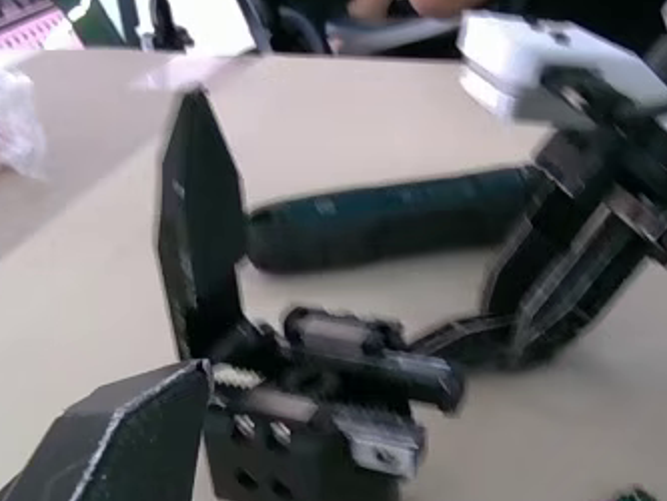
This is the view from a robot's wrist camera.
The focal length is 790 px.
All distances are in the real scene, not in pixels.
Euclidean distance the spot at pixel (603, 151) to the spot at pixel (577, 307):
6 centimeters.
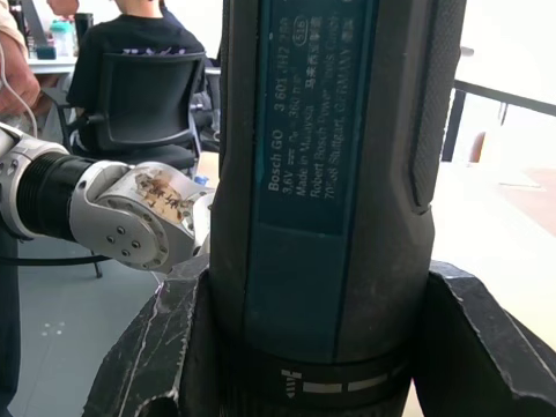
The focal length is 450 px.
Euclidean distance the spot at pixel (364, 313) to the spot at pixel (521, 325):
2 centimeters.
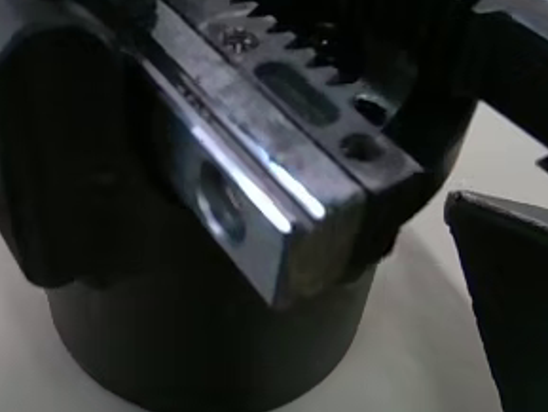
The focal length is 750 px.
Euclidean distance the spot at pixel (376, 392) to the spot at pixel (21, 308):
5 centimeters.
